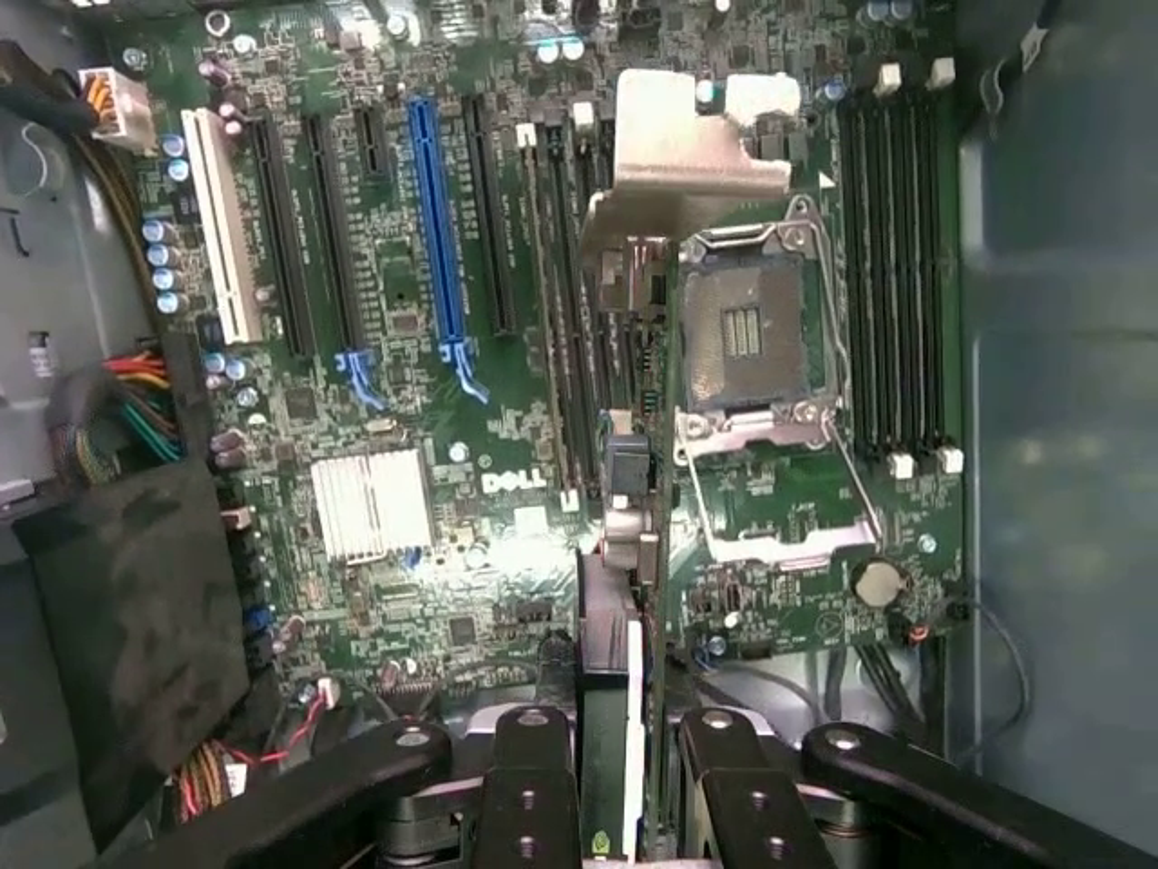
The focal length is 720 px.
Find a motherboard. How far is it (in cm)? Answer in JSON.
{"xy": [371, 181], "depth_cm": 27.6}
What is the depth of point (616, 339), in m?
0.287
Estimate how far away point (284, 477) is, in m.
0.296
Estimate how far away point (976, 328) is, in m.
0.283
